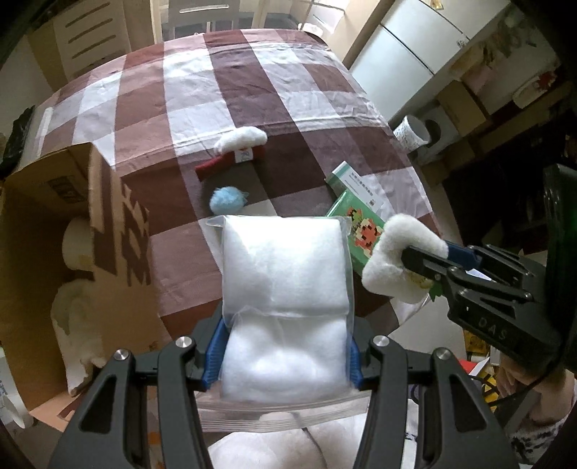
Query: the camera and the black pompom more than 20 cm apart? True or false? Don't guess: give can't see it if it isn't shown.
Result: can't see it
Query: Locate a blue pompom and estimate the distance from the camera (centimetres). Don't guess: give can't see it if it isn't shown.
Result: x=227, y=200, 27.1 cm
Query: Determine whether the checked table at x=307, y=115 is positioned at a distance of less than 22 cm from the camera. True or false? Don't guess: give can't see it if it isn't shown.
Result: False.
